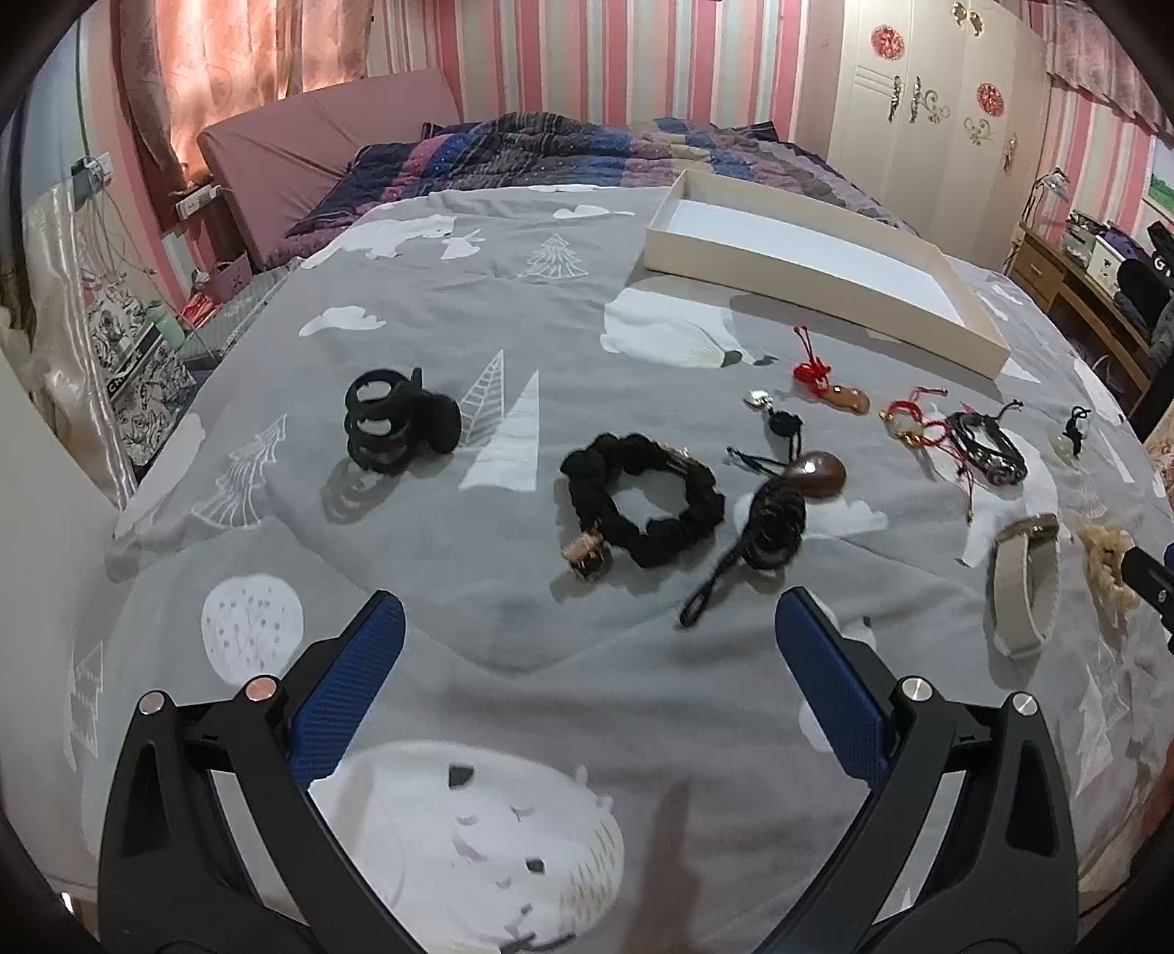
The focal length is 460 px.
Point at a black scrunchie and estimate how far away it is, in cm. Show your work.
Pixel: (593, 468)
Edges: (572, 452), (705, 536)
Size in the image = sqrt((705 - 572)^2 + (536 - 452)^2) = 157 px
Actual size ≈ 6.5 cm
Depth = focal length * actual size / size in the image = 460 * 6.5 / 157 = 19.0 cm
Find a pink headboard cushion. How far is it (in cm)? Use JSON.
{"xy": [279, 157], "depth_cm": 100.6}
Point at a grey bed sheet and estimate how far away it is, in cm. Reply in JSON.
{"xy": [650, 789], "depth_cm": 12.1}
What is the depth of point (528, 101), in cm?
216.1
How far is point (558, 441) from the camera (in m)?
0.21
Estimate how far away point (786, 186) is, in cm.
123.9
